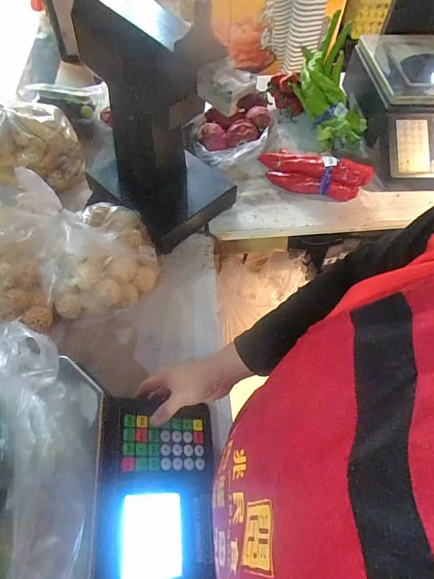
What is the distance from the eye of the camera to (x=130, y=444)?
1.473ft

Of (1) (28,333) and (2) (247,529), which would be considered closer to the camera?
(2) (247,529)

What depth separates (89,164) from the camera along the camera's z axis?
0.908 meters

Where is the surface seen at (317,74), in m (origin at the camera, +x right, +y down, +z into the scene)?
(0.239, -0.514, 0.882)

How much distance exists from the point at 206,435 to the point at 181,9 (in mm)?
2592

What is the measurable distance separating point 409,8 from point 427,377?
3.645ft

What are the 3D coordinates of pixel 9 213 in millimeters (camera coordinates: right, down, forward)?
(-377, -137, 654)

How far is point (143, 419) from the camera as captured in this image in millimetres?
473

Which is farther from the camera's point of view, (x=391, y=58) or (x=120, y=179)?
(x=391, y=58)

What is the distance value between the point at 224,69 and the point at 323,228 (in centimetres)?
43.2

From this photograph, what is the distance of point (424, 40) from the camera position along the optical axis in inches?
36.42

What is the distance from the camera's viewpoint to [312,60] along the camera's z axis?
2.907 ft

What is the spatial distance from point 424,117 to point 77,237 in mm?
779

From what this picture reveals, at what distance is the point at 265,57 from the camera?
7.544 ft

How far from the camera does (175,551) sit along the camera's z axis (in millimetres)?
422

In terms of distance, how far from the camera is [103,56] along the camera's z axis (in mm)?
553

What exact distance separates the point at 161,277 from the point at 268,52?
2168 millimetres

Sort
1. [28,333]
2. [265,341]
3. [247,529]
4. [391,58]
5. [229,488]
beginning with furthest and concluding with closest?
1. [391,58]
2. [265,341]
3. [28,333]
4. [229,488]
5. [247,529]

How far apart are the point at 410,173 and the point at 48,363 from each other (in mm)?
824

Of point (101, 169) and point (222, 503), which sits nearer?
point (222, 503)

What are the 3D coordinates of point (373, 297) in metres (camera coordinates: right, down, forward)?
(0.104, 0.006, 0.242)

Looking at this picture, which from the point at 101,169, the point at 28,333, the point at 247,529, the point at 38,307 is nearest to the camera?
the point at 247,529

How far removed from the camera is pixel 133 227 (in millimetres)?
679
